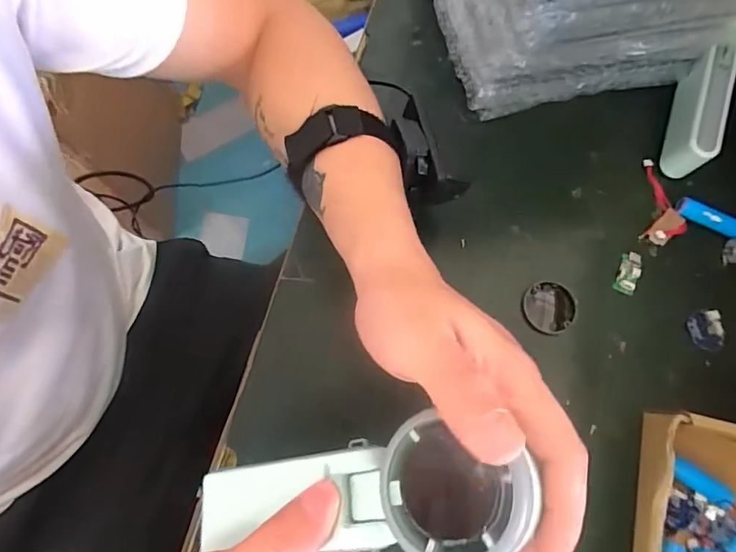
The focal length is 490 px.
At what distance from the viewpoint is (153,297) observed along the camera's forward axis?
57.1 centimetres

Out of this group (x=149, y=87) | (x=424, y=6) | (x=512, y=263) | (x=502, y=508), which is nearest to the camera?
(x=502, y=508)

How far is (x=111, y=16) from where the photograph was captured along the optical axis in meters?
0.249

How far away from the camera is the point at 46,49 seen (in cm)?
26.7

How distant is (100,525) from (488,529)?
44.0 cm

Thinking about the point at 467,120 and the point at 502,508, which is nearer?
the point at 502,508

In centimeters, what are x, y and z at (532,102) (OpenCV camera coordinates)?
(13.1, -13.8, 38.1)

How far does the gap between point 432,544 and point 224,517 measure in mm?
118

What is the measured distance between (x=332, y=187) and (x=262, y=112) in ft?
0.301

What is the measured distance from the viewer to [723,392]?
33.0 cm

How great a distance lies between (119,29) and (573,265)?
323mm

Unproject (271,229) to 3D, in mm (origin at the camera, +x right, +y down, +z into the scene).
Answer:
(-231, -111, 1173)

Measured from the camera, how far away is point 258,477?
24.5cm

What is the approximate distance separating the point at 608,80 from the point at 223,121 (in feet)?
3.496

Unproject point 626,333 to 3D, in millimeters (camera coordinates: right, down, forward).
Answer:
(188, 41, 348)

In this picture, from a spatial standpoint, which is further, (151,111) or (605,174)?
(151,111)

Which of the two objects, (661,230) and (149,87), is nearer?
(661,230)

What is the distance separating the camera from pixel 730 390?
0.330 metres

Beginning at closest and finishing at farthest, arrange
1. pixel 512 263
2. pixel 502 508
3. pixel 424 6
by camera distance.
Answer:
pixel 502 508 → pixel 512 263 → pixel 424 6

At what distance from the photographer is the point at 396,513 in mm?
189

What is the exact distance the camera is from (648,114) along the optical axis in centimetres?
38.2

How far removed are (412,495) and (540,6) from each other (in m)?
0.281

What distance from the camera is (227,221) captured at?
1.174 meters
